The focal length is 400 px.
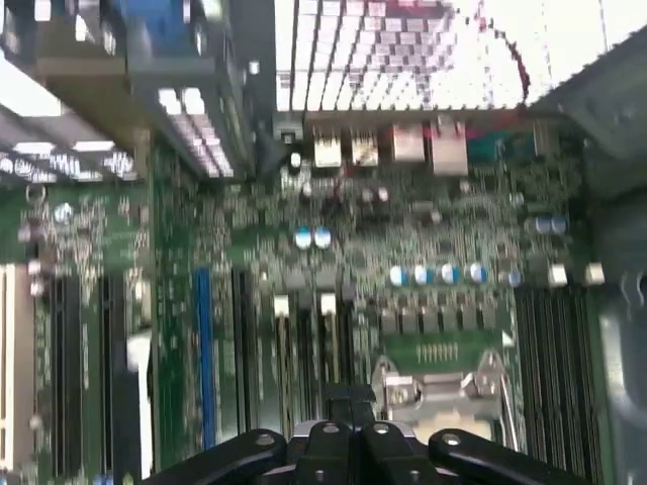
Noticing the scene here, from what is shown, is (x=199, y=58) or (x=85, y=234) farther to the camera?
(x=85, y=234)

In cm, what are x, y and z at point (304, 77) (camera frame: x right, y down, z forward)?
(-0.6, -6.0, 13.9)

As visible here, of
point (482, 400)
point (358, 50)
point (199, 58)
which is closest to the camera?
point (199, 58)

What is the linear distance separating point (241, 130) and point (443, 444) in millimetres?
116

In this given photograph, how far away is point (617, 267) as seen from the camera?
0.20 m

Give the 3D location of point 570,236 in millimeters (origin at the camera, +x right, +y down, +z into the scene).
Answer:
(135, -6, 215)

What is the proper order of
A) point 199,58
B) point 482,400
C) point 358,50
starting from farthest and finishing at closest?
point 482,400 → point 358,50 → point 199,58

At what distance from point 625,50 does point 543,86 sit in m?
0.03

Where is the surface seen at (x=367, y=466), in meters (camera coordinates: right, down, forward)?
(0.012, 0.058, 0.106)

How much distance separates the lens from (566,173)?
218mm

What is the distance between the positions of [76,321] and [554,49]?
222 millimetres

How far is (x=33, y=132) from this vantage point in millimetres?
129

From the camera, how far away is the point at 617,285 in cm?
20.3

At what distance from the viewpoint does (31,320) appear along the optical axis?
0.592 feet

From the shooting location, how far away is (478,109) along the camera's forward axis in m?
0.17

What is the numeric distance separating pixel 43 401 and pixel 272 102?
0.17 meters

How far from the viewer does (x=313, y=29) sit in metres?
0.11

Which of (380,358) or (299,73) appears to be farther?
(380,358)

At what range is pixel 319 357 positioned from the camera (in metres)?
0.19

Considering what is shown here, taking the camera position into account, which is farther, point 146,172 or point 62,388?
point 62,388

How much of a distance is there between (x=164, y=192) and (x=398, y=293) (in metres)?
0.12

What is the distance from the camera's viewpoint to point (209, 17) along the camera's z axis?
0.301ft

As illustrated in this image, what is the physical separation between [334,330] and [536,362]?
0.352 feet
